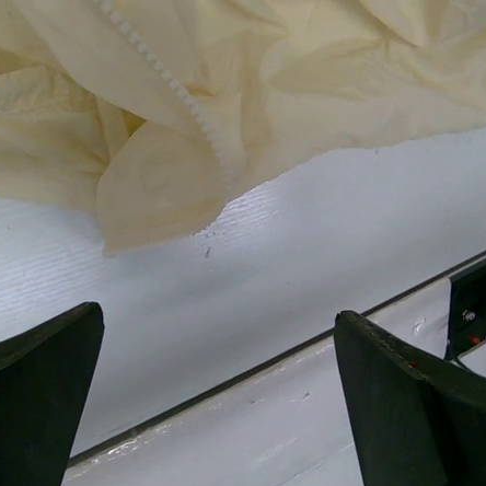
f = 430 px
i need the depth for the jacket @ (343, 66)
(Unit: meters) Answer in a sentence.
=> It's 0.274 metres away.
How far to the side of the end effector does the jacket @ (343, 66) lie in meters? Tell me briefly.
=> From here, 0.075 metres right.
